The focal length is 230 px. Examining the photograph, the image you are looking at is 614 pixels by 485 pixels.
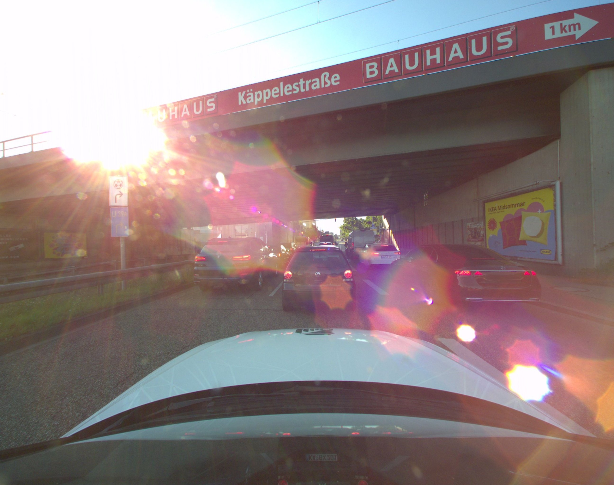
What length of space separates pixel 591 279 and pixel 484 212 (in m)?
5.69

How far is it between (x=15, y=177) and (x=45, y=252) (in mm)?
9304

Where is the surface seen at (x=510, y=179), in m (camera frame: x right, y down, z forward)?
(8.49, -2.61, 9.78)

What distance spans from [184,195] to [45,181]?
29.3 ft

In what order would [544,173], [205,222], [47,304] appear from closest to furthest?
[47,304] < [544,173] < [205,222]

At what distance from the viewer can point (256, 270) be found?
7.15 meters

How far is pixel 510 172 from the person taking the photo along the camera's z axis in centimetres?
981

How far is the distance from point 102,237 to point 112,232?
1.48m

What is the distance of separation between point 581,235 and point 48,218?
1442 inches

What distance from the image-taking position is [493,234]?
1081 cm

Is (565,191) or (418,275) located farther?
(565,191)

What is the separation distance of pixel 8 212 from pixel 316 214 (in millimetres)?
28397

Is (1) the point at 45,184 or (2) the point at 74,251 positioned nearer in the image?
(1) the point at 45,184

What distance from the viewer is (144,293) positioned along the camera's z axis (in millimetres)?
6439

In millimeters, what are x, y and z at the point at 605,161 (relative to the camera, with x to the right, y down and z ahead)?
(8472, -2257, 6612)

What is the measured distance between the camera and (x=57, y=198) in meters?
15.1

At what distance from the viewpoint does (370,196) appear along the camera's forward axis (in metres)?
18.9

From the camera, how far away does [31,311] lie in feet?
15.6

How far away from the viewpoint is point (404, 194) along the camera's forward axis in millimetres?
18440

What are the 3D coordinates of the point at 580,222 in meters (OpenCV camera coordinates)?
(8.24, -0.56, 7.02)

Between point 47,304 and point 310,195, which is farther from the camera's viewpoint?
point 310,195

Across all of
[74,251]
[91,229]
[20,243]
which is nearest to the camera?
[20,243]

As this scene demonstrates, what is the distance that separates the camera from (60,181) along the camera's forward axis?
14878mm
